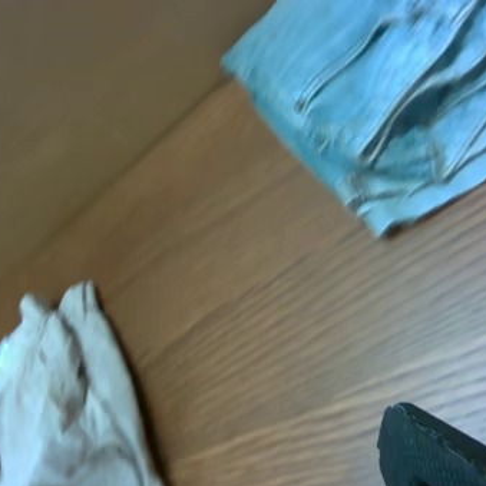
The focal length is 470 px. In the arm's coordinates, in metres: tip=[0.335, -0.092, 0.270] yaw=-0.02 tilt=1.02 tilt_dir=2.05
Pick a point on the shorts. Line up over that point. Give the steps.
Shorts: pixel (65, 394)
Going straight down, the gripper lands at: (453, 451)
Offset right in the picture ≈ -0.359 m
Offset up in the picture ≈ 0.059 m
Picture right, in the arm's axes = (cos(yaw), sin(yaw)) = (cos(-0.02), sin(-0.02)) = (1.000, -0.020)
Picture up, in the arm's axes = (-sin(yaw), cos(yaw)) = (0.020, 1.000)
Move = offset right × picture right + offset up × picture up = -0.359 × (1.000, -0.020) + 0.059 × (0.020, 1.000) = (-0.358, 0.066) m
Goal = tip + move = (0.335, -0.092) + (-0.358, 0.066) = (-0.023, -0.026) m
Length of the move = √((-0.358)² + 0.066²) = 0.364 m
Already lined up (within 0.02 m)? 0.364 ≥ 0.02, so no
